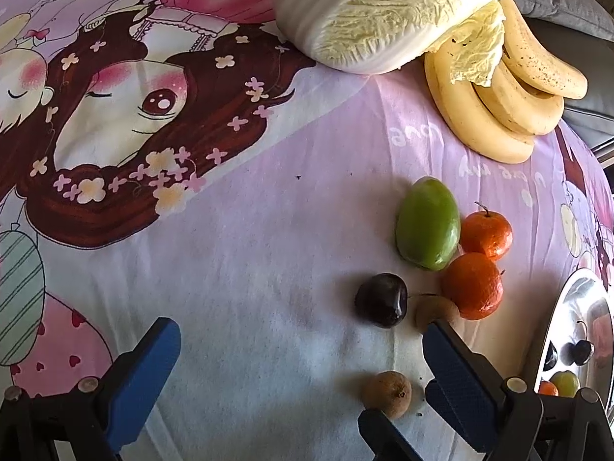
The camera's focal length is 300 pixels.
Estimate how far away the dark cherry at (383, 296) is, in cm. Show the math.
Actual size ≈ 2.7 cm
Edge pixels: (372, 324), (393, 274)
Apparent size = √((393 - 372)² + (324 - 274)²) = 54 px
Depth = focal length · actual size / apparent size = 300 · 2.7 / 54 = 15.0 cm
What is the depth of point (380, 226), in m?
0.164
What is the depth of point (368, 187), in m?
0.168
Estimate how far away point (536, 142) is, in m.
0.260
